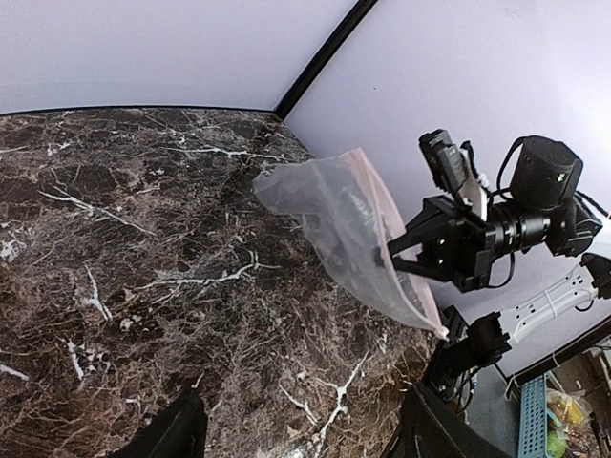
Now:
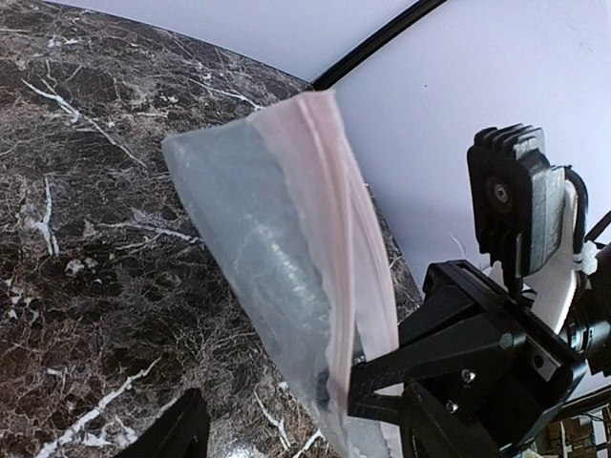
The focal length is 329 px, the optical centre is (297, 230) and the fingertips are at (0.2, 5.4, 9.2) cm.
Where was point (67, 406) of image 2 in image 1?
[145, 422]
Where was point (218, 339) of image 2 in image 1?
[242, 351]
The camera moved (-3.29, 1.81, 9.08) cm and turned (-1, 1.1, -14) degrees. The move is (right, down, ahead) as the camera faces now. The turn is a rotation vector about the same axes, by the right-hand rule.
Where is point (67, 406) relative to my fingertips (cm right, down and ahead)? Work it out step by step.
In image 1: (145, 422)
Lens distortion: too large to triangulate
Depth ≈ 16.1 cm
Right of the camera ≈ -15.6 cm
Down from the camera ≈ 11.9 cm
Offset = (right, down, depth) - fingertips = (-15.6, 11.9, 16.1) - (0.2, 5.4, 9.2) = (-15.8, 6.5, 6.9) cm
Between the fingers? no
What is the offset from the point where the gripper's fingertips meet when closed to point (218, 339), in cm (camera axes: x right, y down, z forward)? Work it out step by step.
In image 1: (242, 351)
Lens distortion: too large to triangulate
Depth ≈ 28.0 cm
Right of the camera ≈ -7.2 cm
Down from the camera ≈ 9.8 cm
Offset = (right, down, depth) - fingertips = (-7.2, 9.8, 28.0) - (0.2, 5.4, 9.2) = (-7.4, 4.4, 18.8) cm
Between the fingers? no
